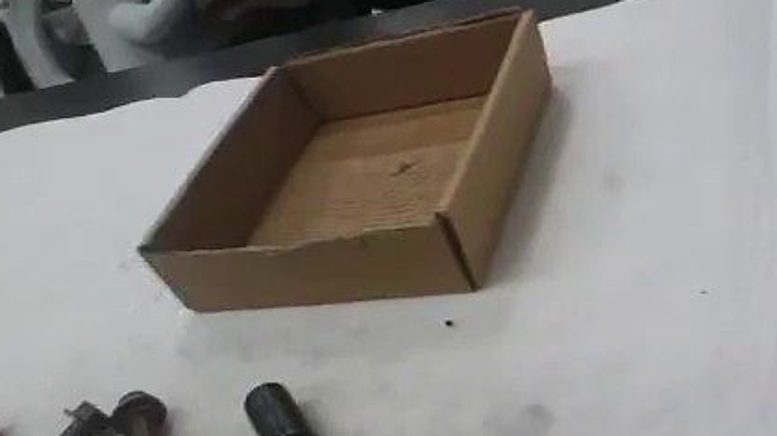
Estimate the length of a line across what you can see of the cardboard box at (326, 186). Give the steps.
Physical span ≈ 17.5 cm
Edges: (154, 225), (531, 141)
Apparent span = √((531 − 154)² + (225 − 141)²) = 386 px
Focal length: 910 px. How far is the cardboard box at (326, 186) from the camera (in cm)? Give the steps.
Distance = focal length × physical span ÷ apparent span = 910 × 17.5 ÷ 386 = 41.3 cm
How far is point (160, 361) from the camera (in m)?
0.394
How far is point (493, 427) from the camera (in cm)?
30.4
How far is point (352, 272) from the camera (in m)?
0.368
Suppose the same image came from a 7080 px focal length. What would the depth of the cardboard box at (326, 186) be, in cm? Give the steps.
Distance = focal length × physical span ÷ apparent span = 7080 × 17.5 ÷ 386 = 321.0 cm
